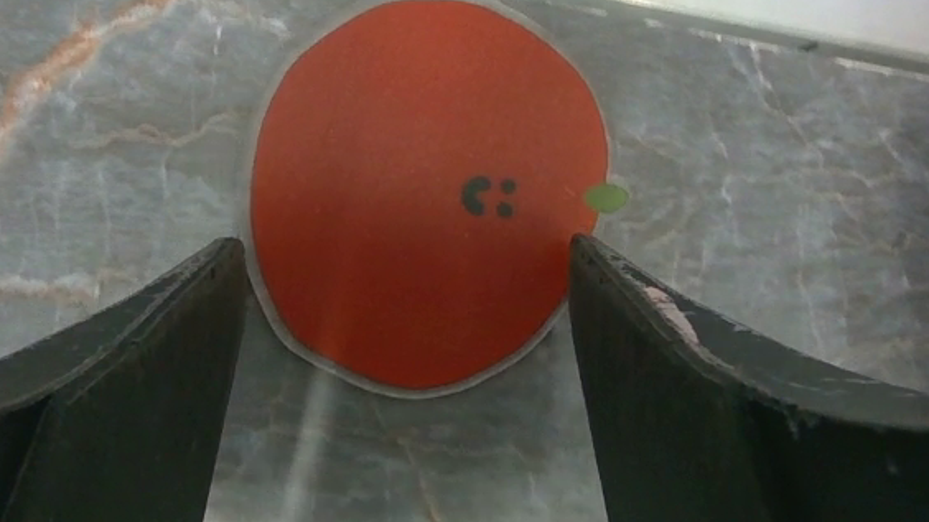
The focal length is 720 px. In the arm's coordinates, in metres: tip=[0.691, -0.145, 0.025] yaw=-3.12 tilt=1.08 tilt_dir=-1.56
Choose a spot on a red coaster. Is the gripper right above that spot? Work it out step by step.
Red coaster: at (434, 153)
Where the gripper would land: (403, 255)
Gap right in the picture ≈ 0.007 m
Gap up in the picture ≈ 0.022 m
Picture right, in the arm's axes = (cos(yaw), sin(yaw)) = (cos(-3.12), sin(-3.12)) = (-1.000, -0.022)
Picture up, in the arm's axes = (-sin(yaw), cos(yaw)) = (0.022, -1.000)
Move = gap right × picture right + gap up × picture up = 0.007 × (-1.000, -0.022) + 0.022 × (0.022, -1.000) = (-0.007, -0.022) m
New position = tip + move = (0.691, -0.145) + (-0.007, -0.022) = (0.684, -0.167) m
Distance to move = √((-0.007)² + (-0.022)²) = 0.023 m
Lined up (within 0.02 m)? 0.023 ≥ 0.02, so no
